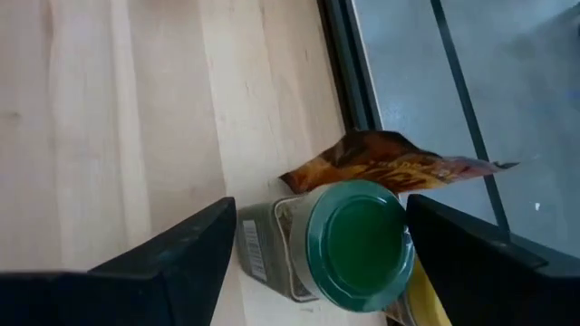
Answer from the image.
Which half of the picture would contain the crinkly orange packet at (390, 163), left or right, after a flip that keeps the left and right edges where they are? Answer: right
For someone facing the lens head-on, which arm, left or right, would have to reach across their body to touch the crinkly orange packet at (390, 163)? Answer: right
